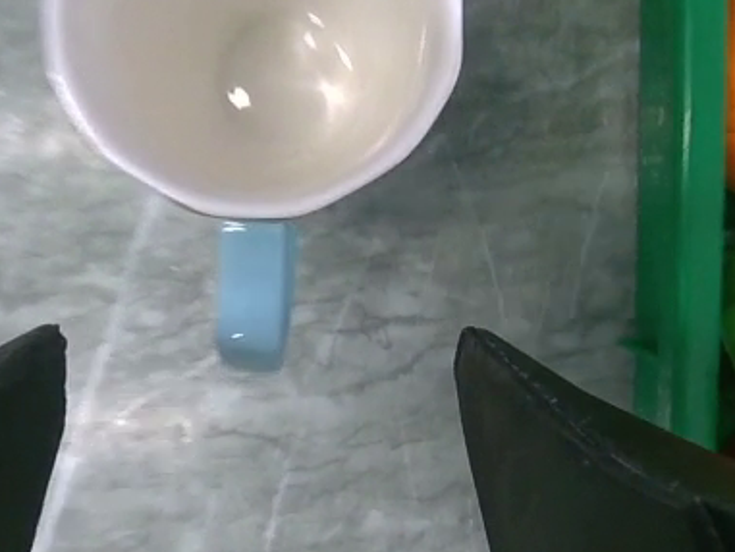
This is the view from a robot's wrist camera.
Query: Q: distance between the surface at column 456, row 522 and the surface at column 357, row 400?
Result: Approximately 5.6 cm.
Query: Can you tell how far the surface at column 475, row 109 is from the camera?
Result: Approximately 25.9 cm.
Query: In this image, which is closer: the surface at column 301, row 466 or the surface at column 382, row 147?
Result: The surface at column 382, row 147.
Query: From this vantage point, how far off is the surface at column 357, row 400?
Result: Approximately 26.7 cm.
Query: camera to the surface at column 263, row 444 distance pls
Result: Approximately 26.7 cm.
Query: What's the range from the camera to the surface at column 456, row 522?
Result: Approximately 27.4 cm.
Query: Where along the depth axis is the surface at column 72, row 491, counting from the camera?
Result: Approximately 26.5 cm.
